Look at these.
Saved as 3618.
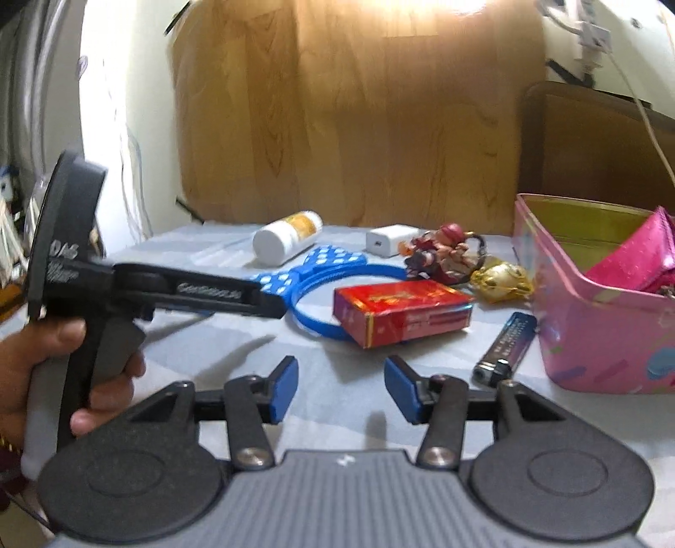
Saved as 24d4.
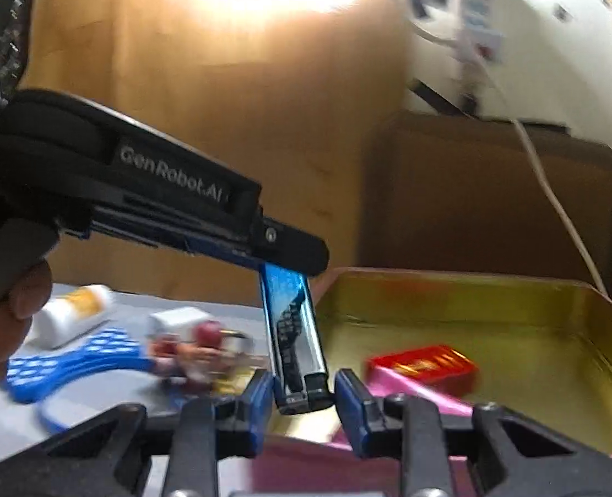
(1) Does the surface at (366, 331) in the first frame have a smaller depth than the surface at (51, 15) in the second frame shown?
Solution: Yep
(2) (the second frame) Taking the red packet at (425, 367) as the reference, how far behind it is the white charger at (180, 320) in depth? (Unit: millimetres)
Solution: 99
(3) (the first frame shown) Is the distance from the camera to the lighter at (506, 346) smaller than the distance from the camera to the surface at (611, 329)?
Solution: Nope
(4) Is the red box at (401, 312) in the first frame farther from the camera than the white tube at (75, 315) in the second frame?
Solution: Nope
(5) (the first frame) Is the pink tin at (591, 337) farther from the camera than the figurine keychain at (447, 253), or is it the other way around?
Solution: figurine keychain
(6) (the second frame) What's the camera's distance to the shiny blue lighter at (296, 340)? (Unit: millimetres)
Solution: 140
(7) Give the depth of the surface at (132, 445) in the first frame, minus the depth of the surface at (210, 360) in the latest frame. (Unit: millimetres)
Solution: -252
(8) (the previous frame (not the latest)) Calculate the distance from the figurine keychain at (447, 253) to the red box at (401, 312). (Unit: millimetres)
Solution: 115
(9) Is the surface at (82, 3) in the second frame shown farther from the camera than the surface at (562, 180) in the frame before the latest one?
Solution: Yep
